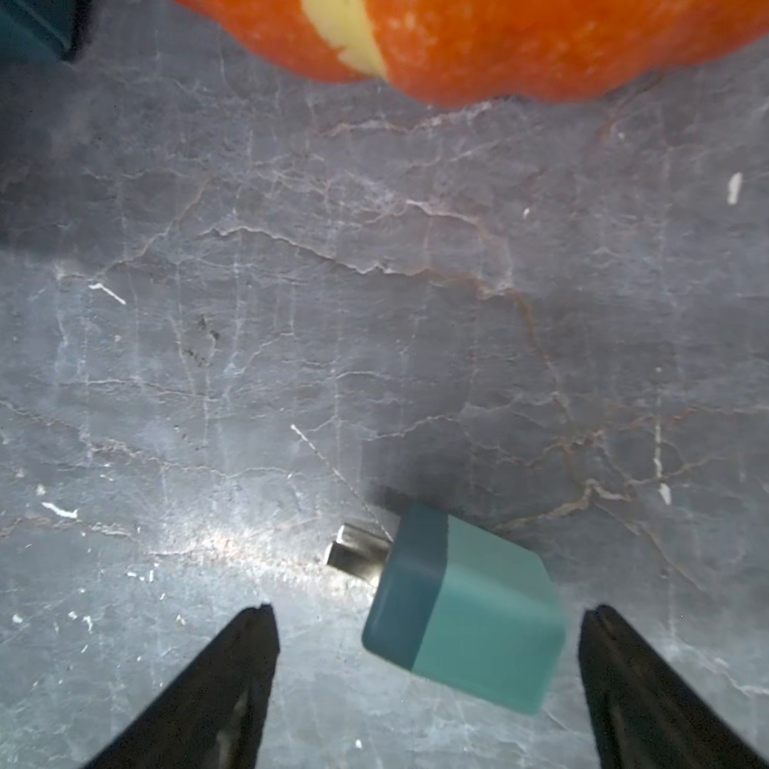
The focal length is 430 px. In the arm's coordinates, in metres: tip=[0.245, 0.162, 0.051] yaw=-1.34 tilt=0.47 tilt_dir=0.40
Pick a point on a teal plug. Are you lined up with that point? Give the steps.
Teal plug: pixel (462, 613)
Going straight down, the gripper lands at: (432, 616)
Error right in the image ≈ 0.007 m
Error up in the image ≈ 0.000 m
Image right, in the arm's axes = (cos(yaw), sin(yaw)) = (cos(-1.34), sin(-1.34)) = (0.229, -0.973)
Image up, in the arm's axes = (-sin(yaw), cos(yaw)) = (0.973, 0.229)
Move = error right × image right + error up × image up = 0.007 × (0.229, -0.973) + 0.000 × (0.973, 0.229) = (0.002, -0.007) m
New position = tip + move = (0.245, 0.162) + (0.002, -0.007) = (0.247, 0.155) m
Length of the move = √(0.002² + (-0.007)²) = 0.007 m
Lined up (within 0.02 m)? 0.007 < 0.02, so yes
